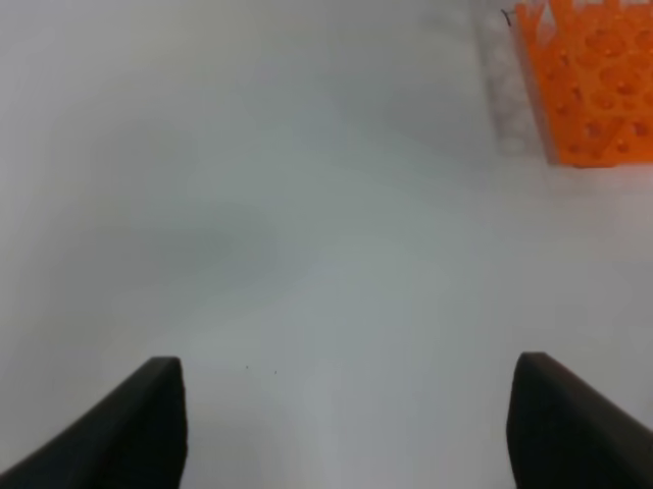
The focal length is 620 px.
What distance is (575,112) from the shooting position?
425 millimetres

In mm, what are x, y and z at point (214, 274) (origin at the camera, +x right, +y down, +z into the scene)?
(-72, 16, 377)

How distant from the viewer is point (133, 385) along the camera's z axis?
0.347 feet

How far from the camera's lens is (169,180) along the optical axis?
0.413m

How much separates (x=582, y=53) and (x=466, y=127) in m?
0.092

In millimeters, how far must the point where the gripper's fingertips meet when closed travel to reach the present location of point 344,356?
233

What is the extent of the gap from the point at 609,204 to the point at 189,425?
0.306m

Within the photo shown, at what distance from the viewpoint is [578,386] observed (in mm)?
106

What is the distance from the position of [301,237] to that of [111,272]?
11.7 cm

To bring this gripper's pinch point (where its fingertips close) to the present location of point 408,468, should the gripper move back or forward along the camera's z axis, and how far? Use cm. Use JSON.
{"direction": "forward", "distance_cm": 20.1}

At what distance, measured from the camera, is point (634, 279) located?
1.290ft

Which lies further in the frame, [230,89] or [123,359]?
[230,89]

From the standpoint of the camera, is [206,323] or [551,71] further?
[551,71]

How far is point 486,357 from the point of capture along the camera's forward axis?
36.0 cm

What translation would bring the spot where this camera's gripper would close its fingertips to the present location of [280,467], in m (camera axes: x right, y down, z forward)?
(-0.030, 0.083, 0.197)

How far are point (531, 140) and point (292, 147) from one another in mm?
172

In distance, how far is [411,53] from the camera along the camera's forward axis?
489 mm

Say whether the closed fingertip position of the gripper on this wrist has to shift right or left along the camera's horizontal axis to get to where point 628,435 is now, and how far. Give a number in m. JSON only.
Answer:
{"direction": "right", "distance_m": 0.039}

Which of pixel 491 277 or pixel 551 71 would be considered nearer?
pixel 491 277

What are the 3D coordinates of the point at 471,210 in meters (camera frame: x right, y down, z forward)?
(0.093, -0.025, 0.414)

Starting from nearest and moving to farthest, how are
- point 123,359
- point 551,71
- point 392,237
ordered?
point 123,359
point 392,237
point 551,71

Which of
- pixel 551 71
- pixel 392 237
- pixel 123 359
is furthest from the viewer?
pixel 551 71

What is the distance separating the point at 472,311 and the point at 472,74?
0.204 metres

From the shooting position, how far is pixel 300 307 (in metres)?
0.369

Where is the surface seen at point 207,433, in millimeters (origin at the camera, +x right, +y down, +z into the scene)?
(-66, 98, 327)

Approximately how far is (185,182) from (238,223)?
49 mm

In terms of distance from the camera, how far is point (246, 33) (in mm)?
491
